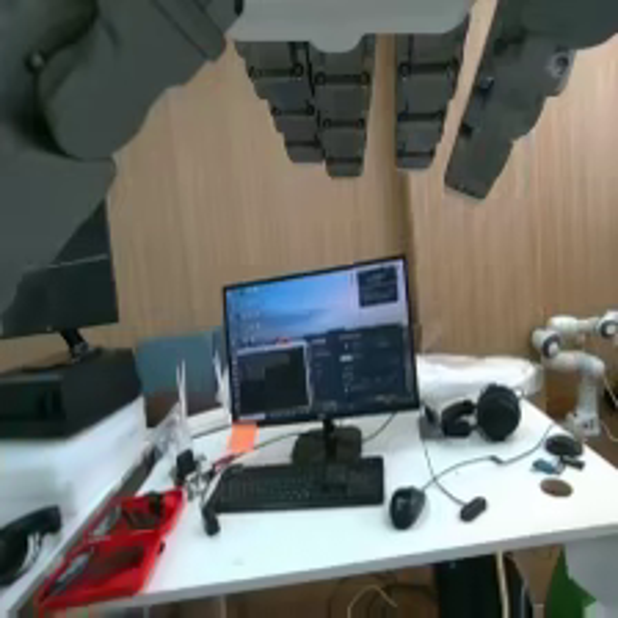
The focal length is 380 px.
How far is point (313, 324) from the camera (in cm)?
108.9
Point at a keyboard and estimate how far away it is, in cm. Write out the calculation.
Location: (354, 484)
Edge pixels: (215, 490), (380, 481)
Span in the image = √((380 − 215)² + (490 − 481)²) = 165 px
Actual span ≈ 42.5 cm
Distance from the camera = focal length × actual span ÷ span in the image = 380 × 42.5 ÷ 165 = 97.9 cm
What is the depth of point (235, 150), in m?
2.74
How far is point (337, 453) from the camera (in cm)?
104.8
